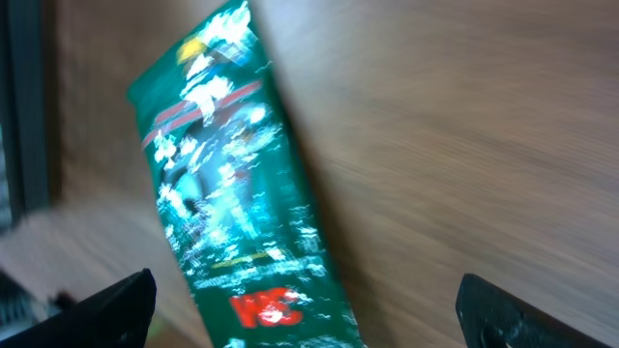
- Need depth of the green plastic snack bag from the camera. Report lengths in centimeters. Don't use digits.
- twenty-three centimetres
